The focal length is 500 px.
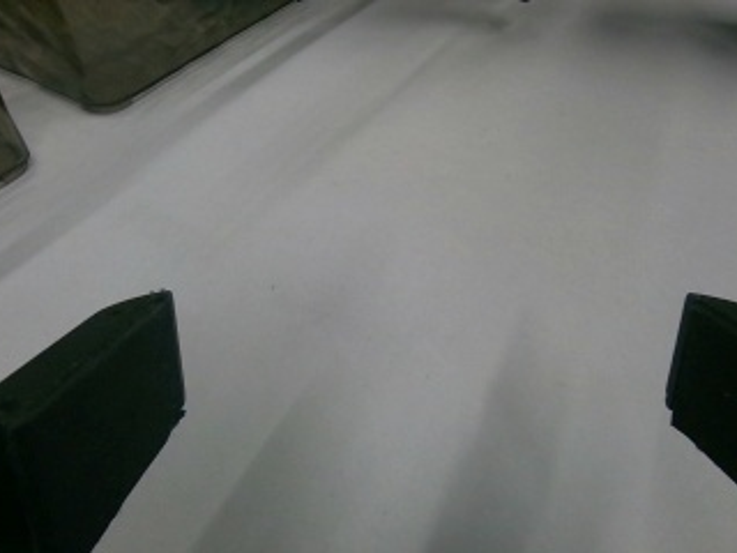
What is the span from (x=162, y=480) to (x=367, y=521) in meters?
0.047

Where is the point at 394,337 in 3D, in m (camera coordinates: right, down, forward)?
(0.008, 0.017, 0.143)

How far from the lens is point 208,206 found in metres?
0.167

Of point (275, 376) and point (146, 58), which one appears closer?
point (275, 376)

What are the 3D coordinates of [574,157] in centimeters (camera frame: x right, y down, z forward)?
(8.7, -5.0, 20.9)

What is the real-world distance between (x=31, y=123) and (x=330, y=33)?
5.54 inches

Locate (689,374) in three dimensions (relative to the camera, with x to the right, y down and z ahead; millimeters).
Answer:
(53, 16, 81)

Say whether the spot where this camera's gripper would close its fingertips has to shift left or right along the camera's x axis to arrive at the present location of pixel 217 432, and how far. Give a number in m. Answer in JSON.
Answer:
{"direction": "left", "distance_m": 0.049}

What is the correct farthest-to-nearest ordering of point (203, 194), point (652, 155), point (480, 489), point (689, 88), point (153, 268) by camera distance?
point (689, 88) → point (652, 155) → point (203, 194) → point (153, 268) → point (480, 489)

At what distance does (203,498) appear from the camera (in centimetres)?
11.2

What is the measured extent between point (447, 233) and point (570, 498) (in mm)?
89

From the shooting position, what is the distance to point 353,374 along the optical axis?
0.135m

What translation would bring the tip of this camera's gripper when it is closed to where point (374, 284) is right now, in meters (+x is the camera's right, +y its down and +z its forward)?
(-0.011, -0.004, 0.042)

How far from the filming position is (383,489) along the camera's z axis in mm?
117

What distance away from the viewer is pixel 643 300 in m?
0.163

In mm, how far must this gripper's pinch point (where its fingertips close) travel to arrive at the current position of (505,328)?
48

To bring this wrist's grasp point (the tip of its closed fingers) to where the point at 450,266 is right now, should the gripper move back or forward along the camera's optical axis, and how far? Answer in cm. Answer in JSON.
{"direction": "forward", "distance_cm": 5.0}

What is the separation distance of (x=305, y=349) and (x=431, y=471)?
46 millimetres

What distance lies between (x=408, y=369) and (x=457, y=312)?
0.085 feet

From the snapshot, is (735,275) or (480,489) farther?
(735,275)

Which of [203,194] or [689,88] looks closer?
[203,194]

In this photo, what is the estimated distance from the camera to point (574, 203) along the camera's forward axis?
0.621 feet

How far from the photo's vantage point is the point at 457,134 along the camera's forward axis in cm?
20.9

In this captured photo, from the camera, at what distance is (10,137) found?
0.530ft

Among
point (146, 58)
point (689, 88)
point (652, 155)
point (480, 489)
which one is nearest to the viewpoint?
point (480, 489)

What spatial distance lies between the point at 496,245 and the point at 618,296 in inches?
1.70

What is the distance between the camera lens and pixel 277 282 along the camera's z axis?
151 millimetres
